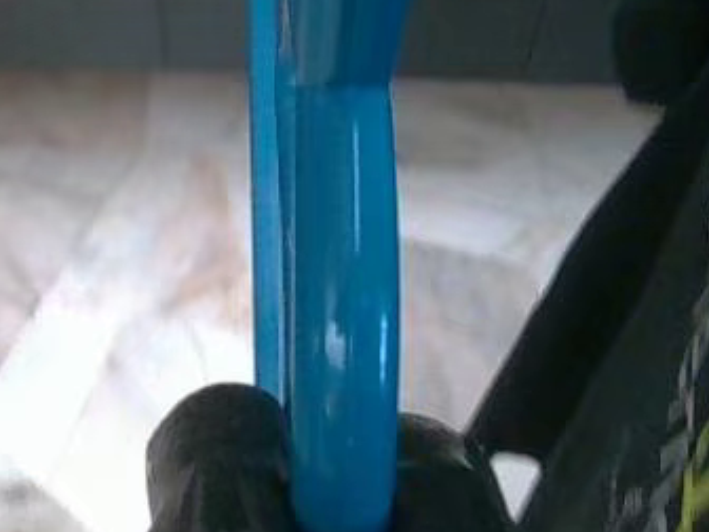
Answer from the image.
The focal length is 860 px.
In the comparison between the spot at (9, 199) and the spot at (209, 459), the closer to the camera is the spot at (209, 459).
The estimated depth of the spot at (473, 178) from the camera is 111.9 cm.
As the crow flies, the spot at (452, 283) to the spot at (9, 250) is 52.3 cm.
The estimated depth of the spot at (15, 250) from the camera is 98.5 cm.
From where the picture was taken, the spot at (311, 370) is about 6.7 cm away.
